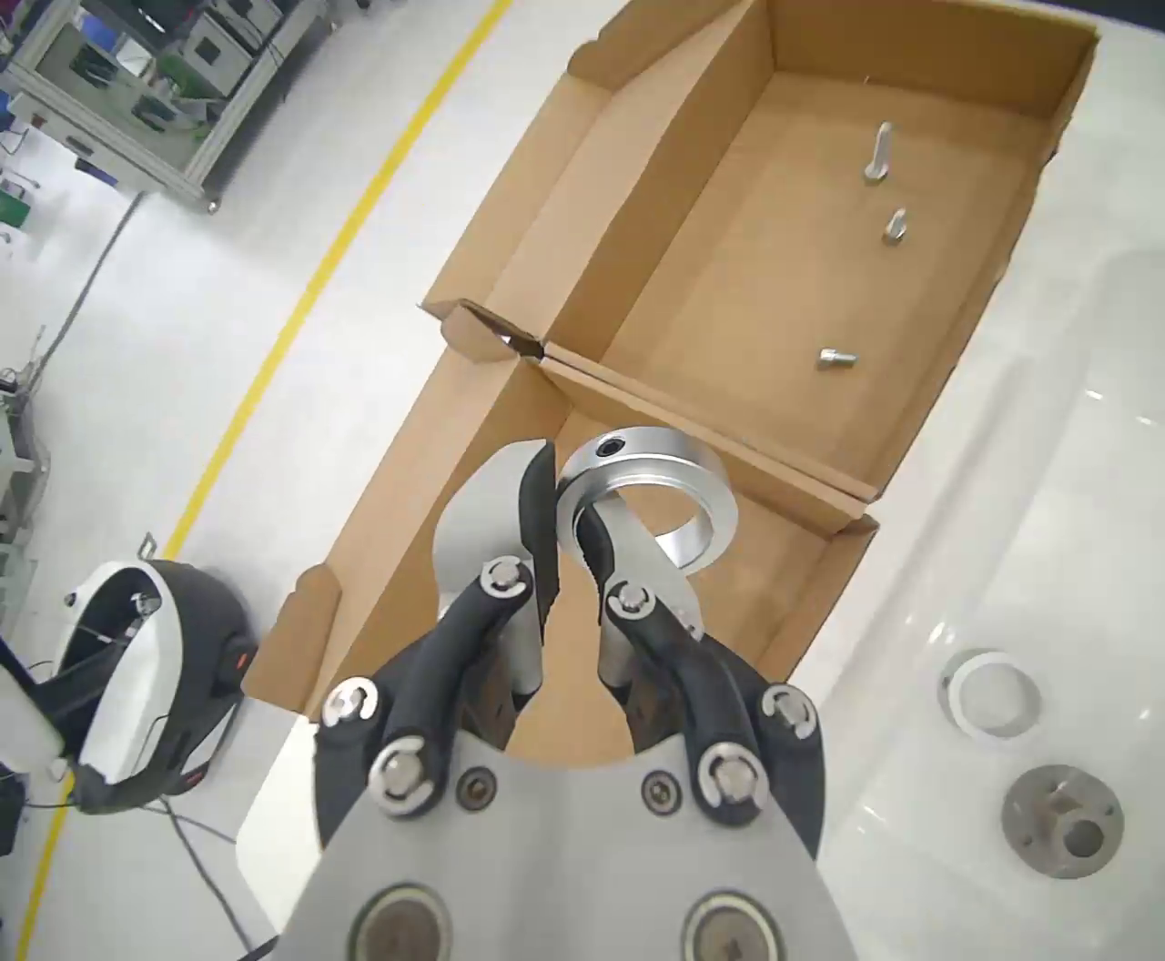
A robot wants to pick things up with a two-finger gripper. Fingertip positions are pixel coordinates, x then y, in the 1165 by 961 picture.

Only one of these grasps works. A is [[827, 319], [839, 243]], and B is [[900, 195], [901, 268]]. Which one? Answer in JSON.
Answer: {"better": "B", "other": "misses"}

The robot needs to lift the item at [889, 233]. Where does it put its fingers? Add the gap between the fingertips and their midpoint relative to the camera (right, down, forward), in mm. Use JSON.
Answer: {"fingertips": [[894, 268], [898, 195]], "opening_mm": 58, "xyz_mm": [218, -170, 274]}

